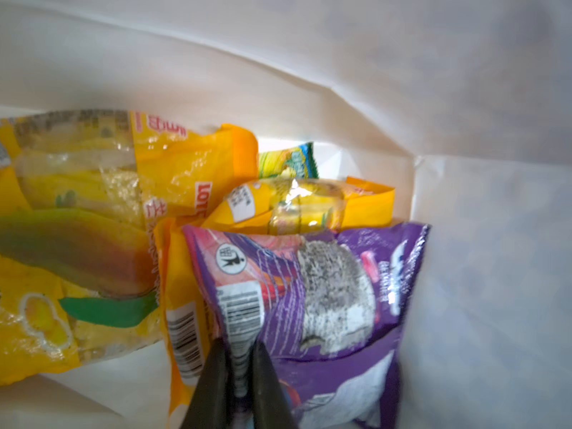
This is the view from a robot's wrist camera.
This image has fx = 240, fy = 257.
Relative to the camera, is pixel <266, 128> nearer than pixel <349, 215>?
no

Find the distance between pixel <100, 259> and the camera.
108 mm

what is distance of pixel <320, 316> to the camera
102 mm

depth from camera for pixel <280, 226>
122 mm

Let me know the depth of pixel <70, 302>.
109 mm

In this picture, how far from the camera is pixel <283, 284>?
92 mm

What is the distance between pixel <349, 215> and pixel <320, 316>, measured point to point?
55 mm

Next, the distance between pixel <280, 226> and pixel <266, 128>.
69 mm

